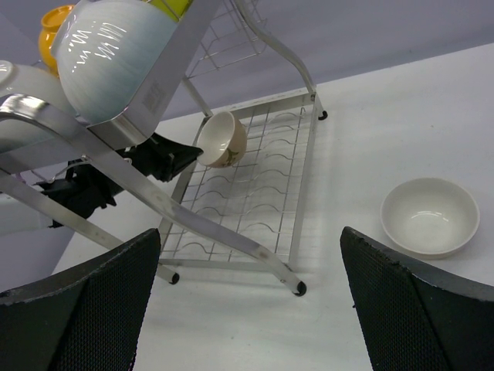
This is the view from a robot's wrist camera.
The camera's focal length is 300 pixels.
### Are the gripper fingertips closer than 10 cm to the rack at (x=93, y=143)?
no

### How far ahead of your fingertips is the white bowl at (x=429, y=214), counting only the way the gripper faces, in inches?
Roughly 6.9 in.

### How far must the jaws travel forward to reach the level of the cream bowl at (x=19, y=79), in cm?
It's 20.9 cm.

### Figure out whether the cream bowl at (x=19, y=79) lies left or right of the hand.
Left, as far as I can tell.

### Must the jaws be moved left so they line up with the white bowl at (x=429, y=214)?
no

